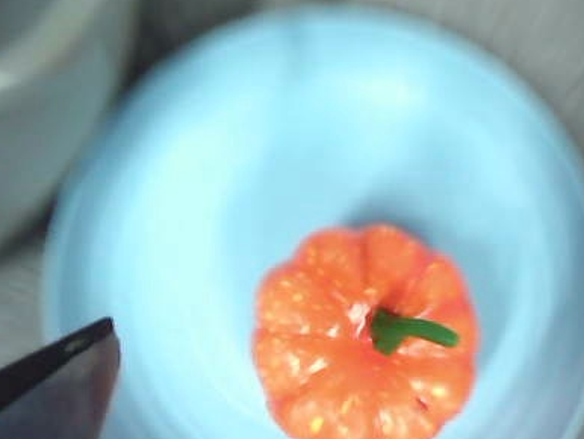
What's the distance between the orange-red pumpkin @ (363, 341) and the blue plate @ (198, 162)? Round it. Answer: About 11 centimeters
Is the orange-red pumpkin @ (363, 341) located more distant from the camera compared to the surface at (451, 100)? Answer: No
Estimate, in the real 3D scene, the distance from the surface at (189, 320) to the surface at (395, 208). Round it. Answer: About 9 centimeters
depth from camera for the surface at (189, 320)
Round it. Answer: About 27 centimeters
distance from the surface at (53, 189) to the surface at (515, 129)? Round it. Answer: About 17 centimeters
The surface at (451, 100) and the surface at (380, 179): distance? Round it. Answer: About 4 centimeters
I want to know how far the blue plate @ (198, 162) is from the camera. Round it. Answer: About 28 centimeters
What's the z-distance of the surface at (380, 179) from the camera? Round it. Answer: About 27 centimeters
